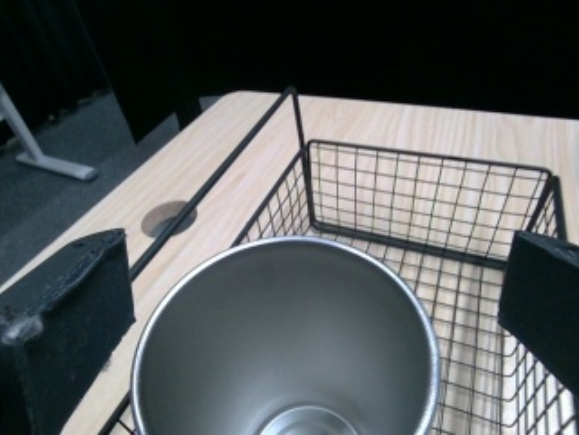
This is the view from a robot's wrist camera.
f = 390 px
The spot at (503, 138) and the spot at (561, 261): distance?
Options: 350 millimetres | 723 millimetres | 82 millimetres | 170 millimetres
350 millimetres
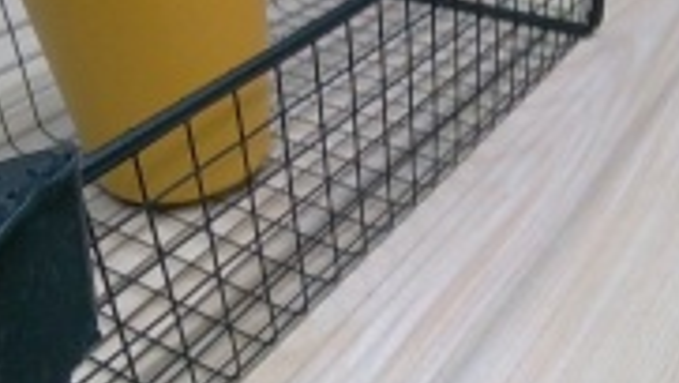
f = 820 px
The spot at (388, 317) and the spot at (238, 287): distance?
Options: 44 millimetres | 74 millimetres | 202 millimetres | 122 millimetres
44 millimetres
